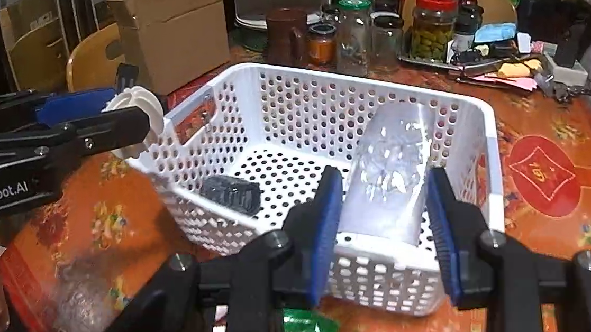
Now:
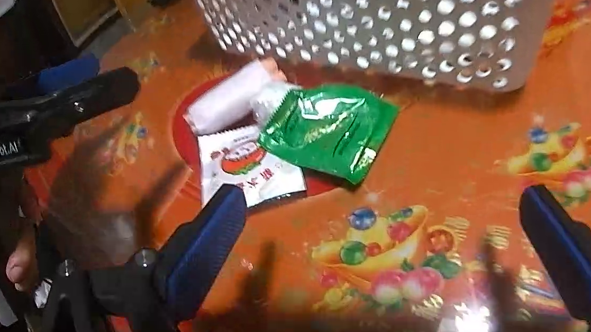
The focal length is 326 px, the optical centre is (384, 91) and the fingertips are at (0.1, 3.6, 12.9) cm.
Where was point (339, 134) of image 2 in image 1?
out of view
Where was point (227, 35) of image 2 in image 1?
[191, 230]
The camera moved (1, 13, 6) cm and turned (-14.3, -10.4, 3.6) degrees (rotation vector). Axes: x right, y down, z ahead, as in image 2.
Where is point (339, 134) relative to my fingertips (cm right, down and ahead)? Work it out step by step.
Same point in image 1: out of view, so can't triangulate
Depth ~ 19.5 cm
Right of the camera = (x - centre x) * depth / focal length = (339 - 384) * 19.5 / 326 = -2.7 cm
Down from the camera = (y - centre y) * depth / focal length = (134 - 91) * 19.5 / 326 = 2.6 cm
Offset = (right, down, depth) - fingertips = (-2.7, 2.6, 19.5) - (0.1, 3.6, 12.9) = (-2.8, -1.0, 6.6) cm
If I closed now, would that point be between the fingertips? no
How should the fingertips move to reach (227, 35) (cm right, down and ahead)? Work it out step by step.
Same point in image 1: (191, 230)
Lens distortion: too large to triangulate
Depth ~ 25.5 cm
Right of the camera ~ -13.6 cm
Down from the camera ~ -4.8 cm
Offset = (right, down, depth) - fingertips = (-13.6, -4.8, 25.5) - (0.1, 3.6, 12.9) = (-13.7, -8.4, 12.6) cm
If I closed now, would that point be between the fingertips? no
